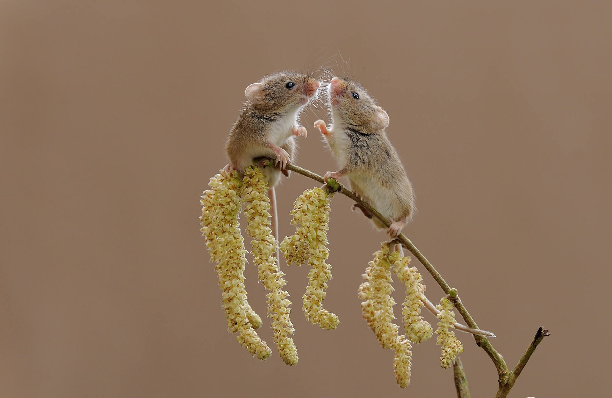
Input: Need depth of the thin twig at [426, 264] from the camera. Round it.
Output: It's 22 centimeters away.
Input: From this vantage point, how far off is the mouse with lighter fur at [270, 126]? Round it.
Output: I'd estimate 24 centimeters.
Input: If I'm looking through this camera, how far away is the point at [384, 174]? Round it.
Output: 24 centimeters, roughly.
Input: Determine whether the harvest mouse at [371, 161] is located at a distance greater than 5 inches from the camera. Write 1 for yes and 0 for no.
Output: 1
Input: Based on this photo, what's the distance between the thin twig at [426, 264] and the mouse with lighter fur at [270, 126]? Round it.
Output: approx 7 centimeters
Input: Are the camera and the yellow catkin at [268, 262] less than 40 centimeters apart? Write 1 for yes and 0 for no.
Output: 1
